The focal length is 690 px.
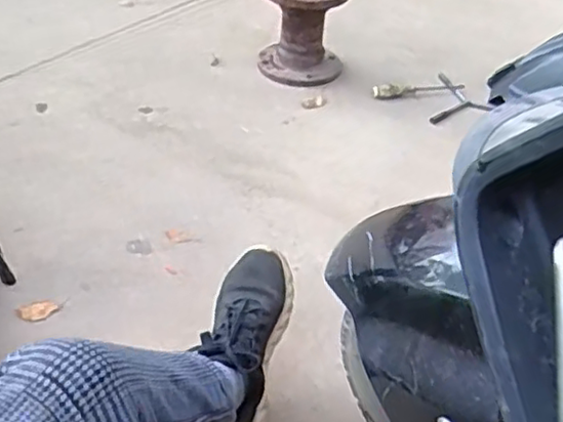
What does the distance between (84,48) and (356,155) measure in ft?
2.38

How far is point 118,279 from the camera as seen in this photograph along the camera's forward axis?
40.90 inches

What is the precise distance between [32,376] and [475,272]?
0.877ft

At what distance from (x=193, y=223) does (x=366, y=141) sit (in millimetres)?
378

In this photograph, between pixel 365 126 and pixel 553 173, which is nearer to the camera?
pixel 553 173

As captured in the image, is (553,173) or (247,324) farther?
(247,324)

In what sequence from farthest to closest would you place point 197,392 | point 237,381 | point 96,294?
point 96,294 > point 237,381 > point 197,392

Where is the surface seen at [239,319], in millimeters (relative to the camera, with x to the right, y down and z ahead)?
(-48, 123, 781)

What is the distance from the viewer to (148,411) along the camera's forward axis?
17.90 inches

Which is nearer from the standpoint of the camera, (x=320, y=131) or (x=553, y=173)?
(x=553, y=173)

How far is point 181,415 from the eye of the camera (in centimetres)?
53.8

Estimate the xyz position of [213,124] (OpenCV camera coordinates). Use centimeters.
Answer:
(-13.1, -16.8, 134.9)

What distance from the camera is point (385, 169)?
1.19 meters

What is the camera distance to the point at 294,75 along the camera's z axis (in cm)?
149.2

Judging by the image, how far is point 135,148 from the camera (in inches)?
51.53

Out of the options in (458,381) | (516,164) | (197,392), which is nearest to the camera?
(516,164)

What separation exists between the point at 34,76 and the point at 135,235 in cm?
54.9

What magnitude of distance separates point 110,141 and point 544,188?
1128 mm

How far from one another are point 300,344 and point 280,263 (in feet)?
0.63

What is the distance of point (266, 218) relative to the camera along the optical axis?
1.14 m

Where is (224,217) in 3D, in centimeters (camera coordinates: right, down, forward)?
(-9.6, 1.1, 115.4)

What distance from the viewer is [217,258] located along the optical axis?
3.550 feet

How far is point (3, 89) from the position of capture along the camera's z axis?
1454mm
